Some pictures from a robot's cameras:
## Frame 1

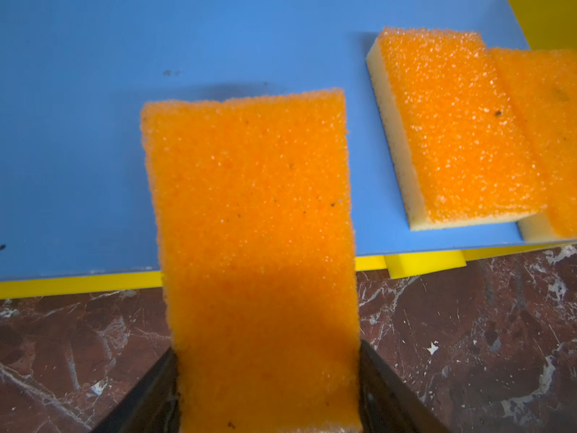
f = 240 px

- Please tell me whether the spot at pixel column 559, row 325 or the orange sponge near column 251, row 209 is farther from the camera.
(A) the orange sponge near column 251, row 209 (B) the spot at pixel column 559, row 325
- B
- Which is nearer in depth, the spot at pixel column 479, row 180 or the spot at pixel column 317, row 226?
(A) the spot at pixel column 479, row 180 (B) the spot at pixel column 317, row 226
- B
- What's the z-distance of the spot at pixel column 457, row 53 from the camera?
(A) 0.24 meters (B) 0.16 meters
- B
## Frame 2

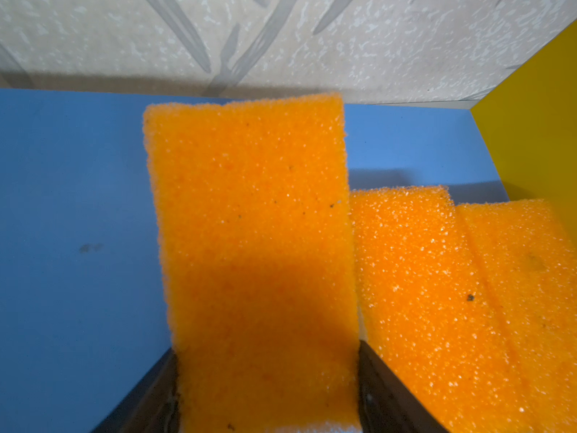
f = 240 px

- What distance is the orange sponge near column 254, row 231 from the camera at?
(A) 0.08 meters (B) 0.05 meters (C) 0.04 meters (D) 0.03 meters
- A
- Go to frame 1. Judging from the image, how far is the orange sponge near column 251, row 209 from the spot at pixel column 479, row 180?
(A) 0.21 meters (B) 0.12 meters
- B
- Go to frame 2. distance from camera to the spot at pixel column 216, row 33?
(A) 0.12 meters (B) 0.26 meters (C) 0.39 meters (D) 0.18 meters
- B
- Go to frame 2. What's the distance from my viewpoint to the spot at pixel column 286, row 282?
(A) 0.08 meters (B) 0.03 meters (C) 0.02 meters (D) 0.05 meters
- A
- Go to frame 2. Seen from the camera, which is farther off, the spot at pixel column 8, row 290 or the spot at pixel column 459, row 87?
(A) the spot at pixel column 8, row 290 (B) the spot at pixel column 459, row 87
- B
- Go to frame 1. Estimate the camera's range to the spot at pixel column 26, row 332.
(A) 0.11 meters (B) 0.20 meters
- B
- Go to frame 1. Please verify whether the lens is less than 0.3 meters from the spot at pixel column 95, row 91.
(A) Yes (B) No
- A
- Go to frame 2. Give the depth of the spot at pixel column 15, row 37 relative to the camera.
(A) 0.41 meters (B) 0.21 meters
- B
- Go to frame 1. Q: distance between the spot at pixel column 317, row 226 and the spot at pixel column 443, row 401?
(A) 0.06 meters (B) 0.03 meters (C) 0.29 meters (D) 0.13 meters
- C
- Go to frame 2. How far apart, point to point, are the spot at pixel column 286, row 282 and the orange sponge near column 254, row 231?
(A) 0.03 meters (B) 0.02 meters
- B
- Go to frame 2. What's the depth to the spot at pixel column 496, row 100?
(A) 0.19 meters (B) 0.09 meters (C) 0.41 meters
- A
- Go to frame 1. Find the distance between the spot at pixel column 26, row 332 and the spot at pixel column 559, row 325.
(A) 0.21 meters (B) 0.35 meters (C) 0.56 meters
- C
